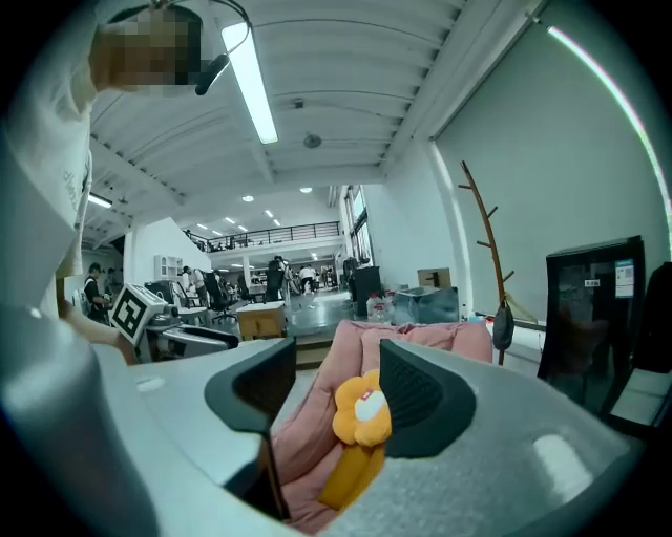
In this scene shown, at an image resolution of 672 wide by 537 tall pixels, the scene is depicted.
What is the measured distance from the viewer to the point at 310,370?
1.598 m

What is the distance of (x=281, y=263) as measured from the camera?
259.9 centimetres

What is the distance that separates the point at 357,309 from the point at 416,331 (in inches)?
88.86

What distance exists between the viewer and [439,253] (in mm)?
1591

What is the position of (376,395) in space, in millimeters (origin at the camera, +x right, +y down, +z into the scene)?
(134, 451, 438)

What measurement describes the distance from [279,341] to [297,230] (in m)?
4.411

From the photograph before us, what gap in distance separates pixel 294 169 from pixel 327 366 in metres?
2.696

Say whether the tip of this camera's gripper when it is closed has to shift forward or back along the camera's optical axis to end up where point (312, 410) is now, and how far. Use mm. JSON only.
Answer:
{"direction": "forward", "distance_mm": 343}

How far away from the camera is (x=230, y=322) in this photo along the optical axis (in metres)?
2.886

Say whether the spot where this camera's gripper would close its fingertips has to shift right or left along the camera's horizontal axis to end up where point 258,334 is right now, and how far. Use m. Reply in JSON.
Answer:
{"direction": "left", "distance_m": 1.050}

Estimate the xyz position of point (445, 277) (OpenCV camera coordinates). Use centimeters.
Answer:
(115.8, 14.6, 149.2)

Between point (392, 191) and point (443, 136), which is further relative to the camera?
point (392, 191)

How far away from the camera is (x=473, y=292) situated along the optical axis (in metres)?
1.337

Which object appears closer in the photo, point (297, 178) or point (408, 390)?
point (408, 390)

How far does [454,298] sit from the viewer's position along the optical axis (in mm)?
1332

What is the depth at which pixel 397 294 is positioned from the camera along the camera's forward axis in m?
1.682

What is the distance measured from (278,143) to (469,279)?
2.763 metres

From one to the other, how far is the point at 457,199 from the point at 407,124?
1109 mm

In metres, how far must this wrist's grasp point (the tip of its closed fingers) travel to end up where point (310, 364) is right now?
1.928

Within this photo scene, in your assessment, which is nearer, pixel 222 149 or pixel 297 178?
pixel 222 149

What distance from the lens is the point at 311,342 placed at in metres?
2.007

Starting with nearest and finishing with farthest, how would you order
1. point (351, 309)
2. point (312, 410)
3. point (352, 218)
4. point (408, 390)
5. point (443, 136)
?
point (408, 390)
point (312, 410)
point (443, 136)
point (351, 309)
point (352, 218)

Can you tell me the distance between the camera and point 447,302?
1.320m

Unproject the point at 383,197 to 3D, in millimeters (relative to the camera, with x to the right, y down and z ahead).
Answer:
(872, -1233, 2763)

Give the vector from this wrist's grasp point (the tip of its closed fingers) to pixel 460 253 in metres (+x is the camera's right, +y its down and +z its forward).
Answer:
(1.273, -0.160, 1.276)

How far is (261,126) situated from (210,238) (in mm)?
4200

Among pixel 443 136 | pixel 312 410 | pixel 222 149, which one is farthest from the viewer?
pixel 222 149
